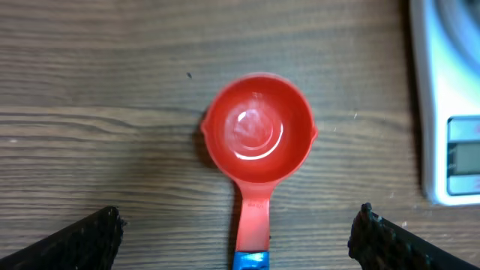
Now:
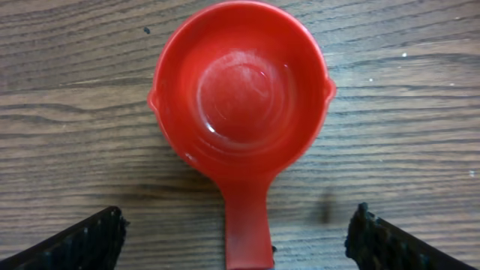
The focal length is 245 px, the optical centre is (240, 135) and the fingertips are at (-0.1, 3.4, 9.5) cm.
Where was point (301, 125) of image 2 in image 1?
[294, 153]
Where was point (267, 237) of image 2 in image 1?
[267, 227]
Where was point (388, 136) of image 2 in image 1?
[344, 166]
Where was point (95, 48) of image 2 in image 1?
[148, 82]
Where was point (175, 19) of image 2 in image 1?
[210, 71]
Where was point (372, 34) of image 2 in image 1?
[336, 100]
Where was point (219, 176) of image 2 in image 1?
[241, 182]
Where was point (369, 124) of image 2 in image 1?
[332, 158]
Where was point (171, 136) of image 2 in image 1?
[213, 152]
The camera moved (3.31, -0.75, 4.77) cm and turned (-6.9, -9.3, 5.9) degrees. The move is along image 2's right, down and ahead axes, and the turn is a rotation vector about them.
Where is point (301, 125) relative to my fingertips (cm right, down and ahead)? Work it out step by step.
In image 1: (294, 153)
Lens distortion: small
Without the rotation = (294, 153) rotated by (6.9, 9.3, -5.9) degrees = (338, 116)
Parallax in x = 338 - 301 = 37 px
Pixels from centre = 338 - 240 = 98 px
Depth = (focal length × move right - pixels from centre × move ahead) / parallax = (245 × 3.31 - 98 × 4.77) / 37 = (810.95 - 467.46) / 37 = 343.49 / 37 = 9.3 cm
Right of the camera = (x - centre x) × depth / focal length = (301 - 240) × 9.3 / 245 = 2.3 cm
Down from the camera = (y - centre y) × depth / focal length = (125 - 135) × 9.3 / 245 = -0.4 cm
Offset = (right, down, depth) - fingertips = (2.3, -0.4, 9.3) - (-0.1, 3.4, 9.5) = (2.4, -3.8, -0.2) cm
If I closed now, would that point be between the fingertips? no
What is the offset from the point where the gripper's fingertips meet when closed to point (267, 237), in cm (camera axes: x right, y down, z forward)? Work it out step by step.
In image 1: (267, 227)
Lens distortion: small
Without the rotation = (267, 227) rotated by (6.9, 9.3, -5.9) degrees = (314, 192)
Parallax in x = 314 - 267 = 47 px
Pixels from centre = 314 - 240 = 74 px
Depth = (focal length × move right - pixels from centre × move ahead) / parallax = (245 × 3.31 - 74 × 4.77) / 47 = (810.95 - 352.98) / 47 = 457.97 / 47 = 9.7 cm
Right of the camera = (x - centre x) × depth / focal length = (267 - 240) × 9.7 / 245 = 1.1 cm
Down from the camera = (y - centre y) × depth / focal length = (237 - 135) × 9.7 / 245 = 4.0 cm
Offset = (right, down, depth) - fingertips = (1.1, 4.0, 9.7) - (-0.1, 3.4, 9.5) = (1.2, 0.6, 0.2) cm
If I closed now, would that point be between the fingertips? yes
